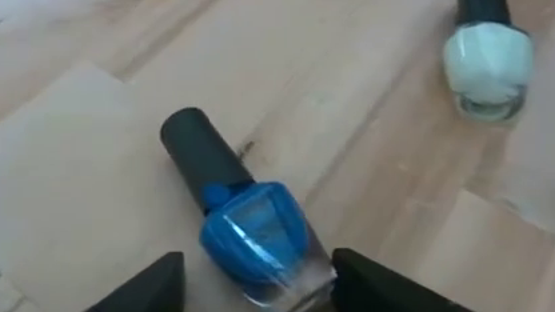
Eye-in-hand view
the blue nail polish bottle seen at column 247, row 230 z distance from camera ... 95 mm
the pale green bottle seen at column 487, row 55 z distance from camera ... 150 mm
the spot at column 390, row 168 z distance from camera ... 138 mm
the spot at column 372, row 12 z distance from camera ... 183 mm
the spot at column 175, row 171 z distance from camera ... 131 mm
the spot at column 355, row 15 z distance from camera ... 182 mm
